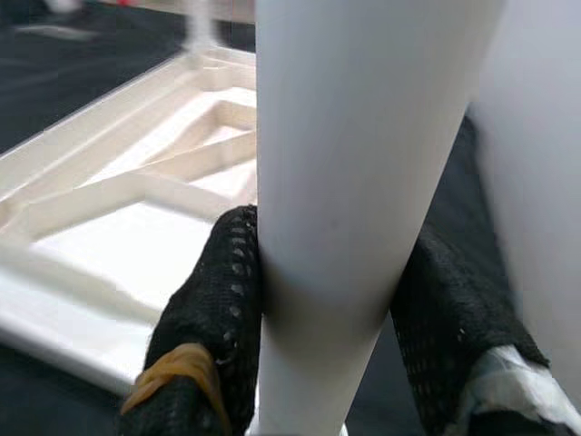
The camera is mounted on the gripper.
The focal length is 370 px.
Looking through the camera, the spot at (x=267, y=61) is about 5.6 centimetres away.
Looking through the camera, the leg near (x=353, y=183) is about 5.6 centimetres away.
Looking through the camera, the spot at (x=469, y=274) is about 6.6 centimetres away.
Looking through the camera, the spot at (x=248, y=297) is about 6.5 centimetres away.
